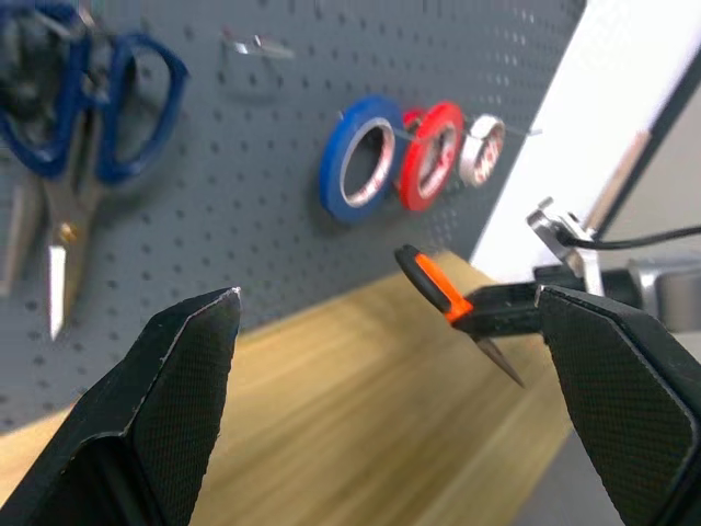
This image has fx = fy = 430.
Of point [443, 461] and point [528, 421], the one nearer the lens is point [443, 461].
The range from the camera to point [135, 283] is 30 cm.
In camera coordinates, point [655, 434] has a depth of 6 cm.
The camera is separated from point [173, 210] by 29 cm.
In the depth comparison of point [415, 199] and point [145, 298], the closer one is point [145, 298].
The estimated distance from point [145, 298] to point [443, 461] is 29 cm.
